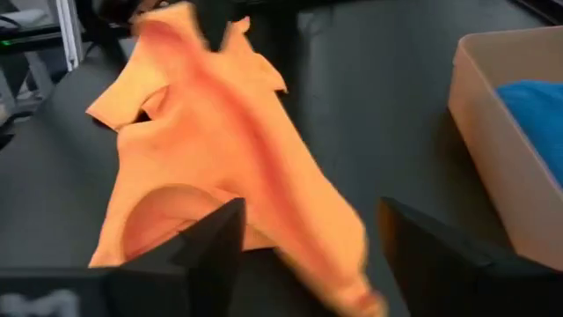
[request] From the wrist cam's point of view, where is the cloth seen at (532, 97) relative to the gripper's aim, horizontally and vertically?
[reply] right: 196 mm, then up: 23 mm
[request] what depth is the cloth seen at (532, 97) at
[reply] 232 mm
